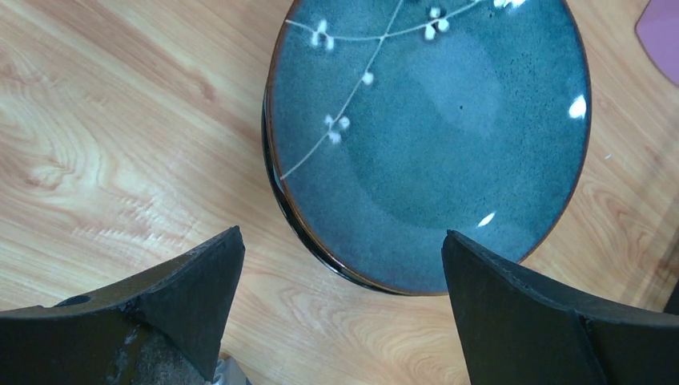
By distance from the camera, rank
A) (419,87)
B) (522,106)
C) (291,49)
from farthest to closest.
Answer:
(522,106), (419,87), (291,49)

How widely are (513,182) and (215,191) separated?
198 mm

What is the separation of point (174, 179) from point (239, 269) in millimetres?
102

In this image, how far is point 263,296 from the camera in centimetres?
23.7

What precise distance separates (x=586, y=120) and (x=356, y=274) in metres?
0.184

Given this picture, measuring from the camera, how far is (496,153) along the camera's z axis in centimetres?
23.1

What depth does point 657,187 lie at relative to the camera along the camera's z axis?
339 millimetres

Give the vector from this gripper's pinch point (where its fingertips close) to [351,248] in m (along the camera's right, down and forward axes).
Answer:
(0.004, 0.012, 0.045)

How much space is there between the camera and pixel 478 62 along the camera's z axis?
219mm

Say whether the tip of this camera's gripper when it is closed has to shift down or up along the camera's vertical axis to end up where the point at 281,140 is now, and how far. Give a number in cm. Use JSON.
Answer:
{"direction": "up", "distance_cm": 4.5}

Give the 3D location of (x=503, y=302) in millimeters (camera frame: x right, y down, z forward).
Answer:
(42, 29, 93)

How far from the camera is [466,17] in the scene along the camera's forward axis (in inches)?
8.30

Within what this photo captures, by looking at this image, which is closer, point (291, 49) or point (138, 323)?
point (138, 323)

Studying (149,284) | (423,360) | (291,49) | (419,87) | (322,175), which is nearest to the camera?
(149,284)

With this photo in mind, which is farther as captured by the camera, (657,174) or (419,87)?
(657,174)

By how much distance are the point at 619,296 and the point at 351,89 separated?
1.122 ft

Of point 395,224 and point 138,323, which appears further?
point 395,224

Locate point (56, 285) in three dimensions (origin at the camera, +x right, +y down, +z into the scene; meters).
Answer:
(-0.170, 0.053, 0.201)

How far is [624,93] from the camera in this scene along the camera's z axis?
314 millimetres

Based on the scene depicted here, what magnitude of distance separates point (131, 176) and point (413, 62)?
0.599 ft

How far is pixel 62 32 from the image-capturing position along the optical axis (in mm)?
190

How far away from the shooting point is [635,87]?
1.040 ft

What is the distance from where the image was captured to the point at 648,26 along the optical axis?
0.302 metres

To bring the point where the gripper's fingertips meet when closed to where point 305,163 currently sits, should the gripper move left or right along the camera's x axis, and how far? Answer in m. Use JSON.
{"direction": "left", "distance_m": 0.020}

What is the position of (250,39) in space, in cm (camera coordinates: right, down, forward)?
(-6.0, -9.8, 21.8)

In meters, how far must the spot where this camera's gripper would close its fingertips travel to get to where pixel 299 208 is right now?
0.038

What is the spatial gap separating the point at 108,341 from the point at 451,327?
27.0cm
